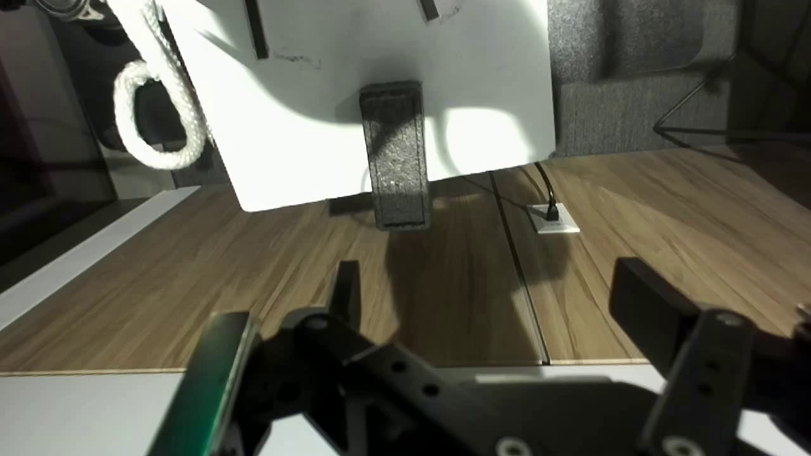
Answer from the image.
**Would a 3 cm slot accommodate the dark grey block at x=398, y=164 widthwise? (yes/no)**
no

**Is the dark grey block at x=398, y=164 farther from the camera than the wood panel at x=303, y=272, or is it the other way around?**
the wood panel

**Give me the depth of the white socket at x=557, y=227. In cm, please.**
96 cm

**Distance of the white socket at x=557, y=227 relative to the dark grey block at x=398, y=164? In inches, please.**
26 in

